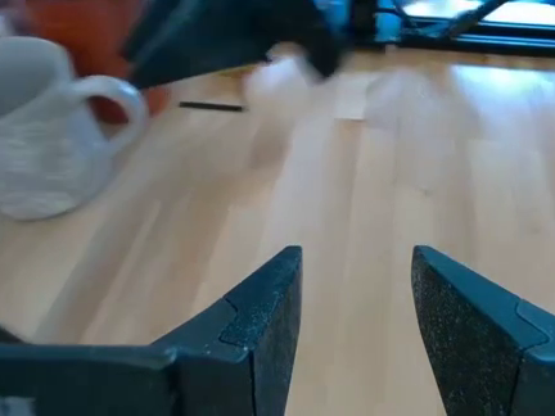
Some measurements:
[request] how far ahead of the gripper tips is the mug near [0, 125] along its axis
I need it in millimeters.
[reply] Approximately 153 mm.
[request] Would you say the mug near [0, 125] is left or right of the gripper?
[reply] Should be left.
